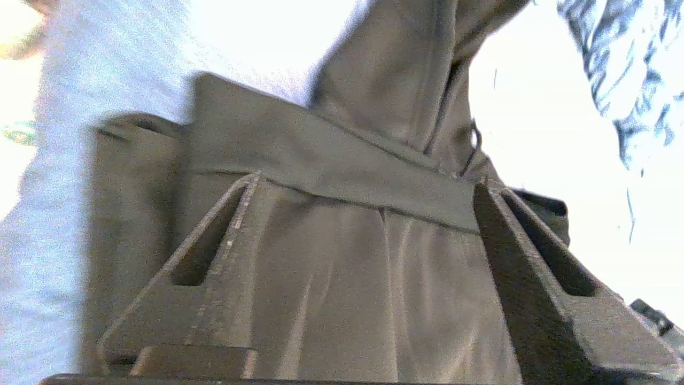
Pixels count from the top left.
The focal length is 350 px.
Input: How far does the camera sit from the spot at pixel <568, 140> (centimeters)? Reply in plain English.
Output: The depth at the spot at pixel <568, 140> is 74.1 cm.
Input: how far is it the spot at pixel <568, 140> to the spot at pixel <109, 280>
Answer in centimeters. Reply in plain English.
Output: The vector from the spot at pixel <568, 140> to the spot at pixel <109, 280> has a length of 84.6 cm.
Input: camera distance: the spot at pixel <109, 280> less than the spot at pixel <652, 267>?
Output: yes
Input: Please tell me whether the spot at pixel <573, 184> or the spot at pixel <661, 324> is farther from the camera. Reply in plain English.
Output: Given the spot at pixel <573, 184> and the spot at pixel <661, 324>, the farther one from the lens is the spot at pixel <573, 184>.
